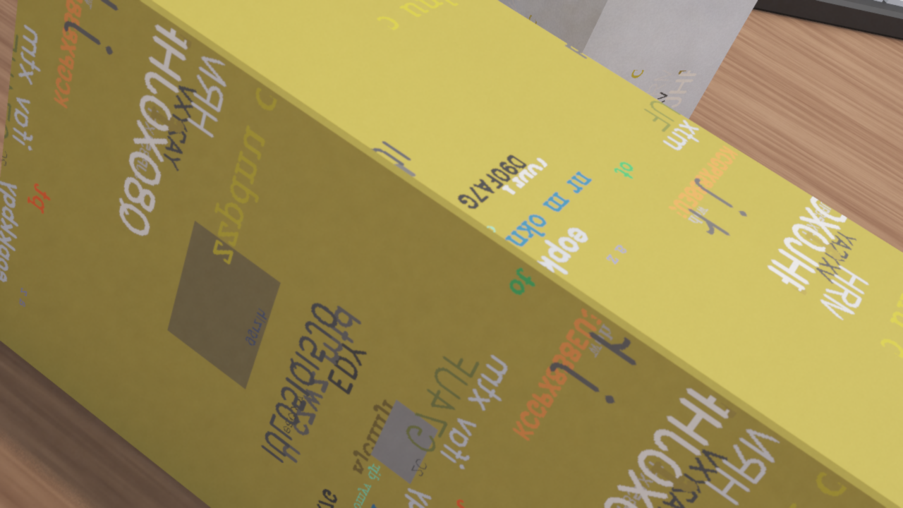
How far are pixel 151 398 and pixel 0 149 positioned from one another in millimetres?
104

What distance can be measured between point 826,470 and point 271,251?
0.096 meters

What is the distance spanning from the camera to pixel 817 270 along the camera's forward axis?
0.628 ft

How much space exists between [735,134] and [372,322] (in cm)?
28.4

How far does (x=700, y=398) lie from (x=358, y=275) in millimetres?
59

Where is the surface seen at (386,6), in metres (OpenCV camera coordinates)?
(-0.012, -0.046, 0.208)

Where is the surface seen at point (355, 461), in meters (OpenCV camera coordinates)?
(-0.018, 0.038, 0.208)

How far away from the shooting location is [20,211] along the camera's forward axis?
22.7 cm

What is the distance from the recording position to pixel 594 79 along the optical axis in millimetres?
214

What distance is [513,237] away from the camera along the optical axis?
0.170m

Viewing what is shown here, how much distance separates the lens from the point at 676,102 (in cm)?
42.2

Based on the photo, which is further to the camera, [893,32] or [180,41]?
[893,32]

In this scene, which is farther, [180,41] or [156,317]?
[156,317]

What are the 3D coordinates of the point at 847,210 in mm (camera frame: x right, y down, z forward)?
(149, -16, 424)

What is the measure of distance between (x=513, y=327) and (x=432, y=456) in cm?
3.5

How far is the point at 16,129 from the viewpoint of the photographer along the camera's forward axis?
0.708ft

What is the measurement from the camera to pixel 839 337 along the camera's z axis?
0.588 ft

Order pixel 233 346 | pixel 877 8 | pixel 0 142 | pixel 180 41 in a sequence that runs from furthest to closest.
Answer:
1. pixel 877 8
2. pixel 0 142
3. pixel 233 346
4. pixel 180 41

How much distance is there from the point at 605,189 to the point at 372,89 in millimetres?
42

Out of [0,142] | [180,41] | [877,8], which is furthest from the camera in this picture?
[877,8]

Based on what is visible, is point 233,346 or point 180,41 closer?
point 180,41

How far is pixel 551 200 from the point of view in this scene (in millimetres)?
180

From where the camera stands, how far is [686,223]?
0.619 ft
